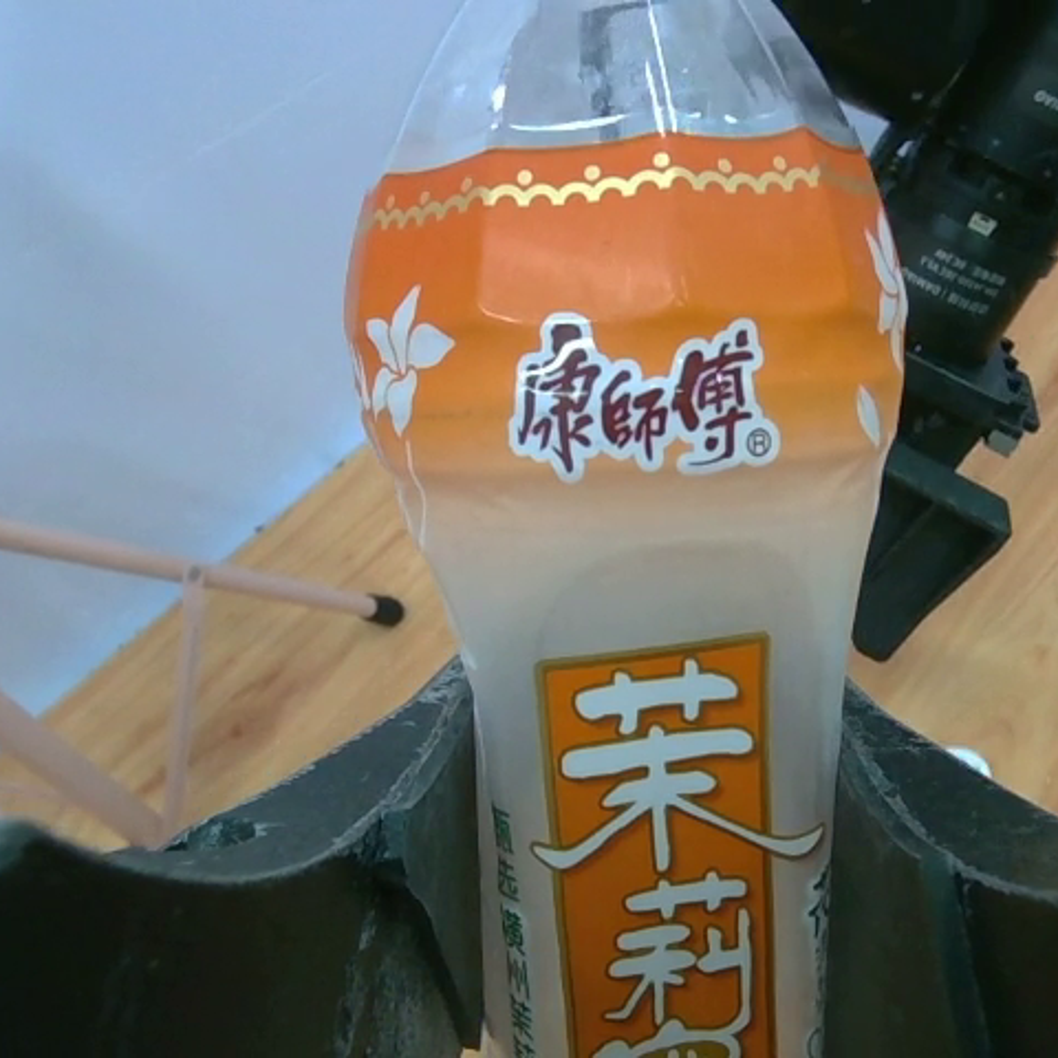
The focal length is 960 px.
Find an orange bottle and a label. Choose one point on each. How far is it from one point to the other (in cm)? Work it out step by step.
Orange bottle: pixel (631, 303), depth ≈ 7.6 cm
Label: pixel (657, 858), depth ≈ 9.6 cm
Difference in the image plane ≈ 5.1 cm
Depth difference = 9.6 − 7.6 = 2.0 cm
Total distance = √(difference in the image plane² + depth difference²) = √(5.1² + 2.0²) = 5.5 cm
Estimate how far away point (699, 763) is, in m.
0.093
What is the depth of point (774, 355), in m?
0.079
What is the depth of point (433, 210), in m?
0.081
